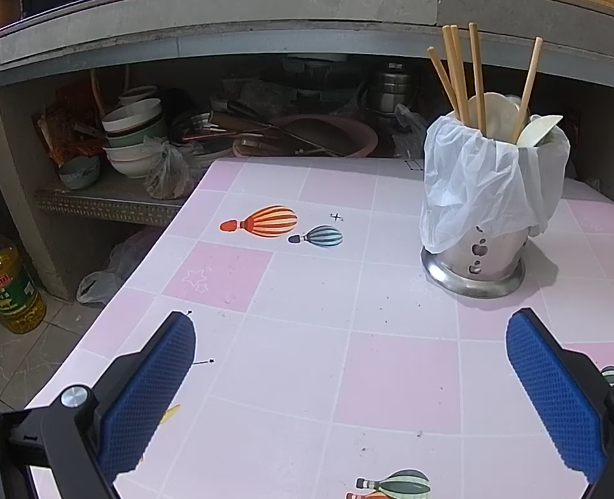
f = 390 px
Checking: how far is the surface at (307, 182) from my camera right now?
54.2 cm
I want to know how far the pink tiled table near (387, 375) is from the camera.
30.7 cm
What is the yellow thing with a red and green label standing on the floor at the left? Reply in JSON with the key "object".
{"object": "bottle of cooking oil"}
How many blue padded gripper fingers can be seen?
Two
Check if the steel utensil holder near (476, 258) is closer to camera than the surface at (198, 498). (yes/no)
No
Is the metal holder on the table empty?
No
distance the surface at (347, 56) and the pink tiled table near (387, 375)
75.8 cm
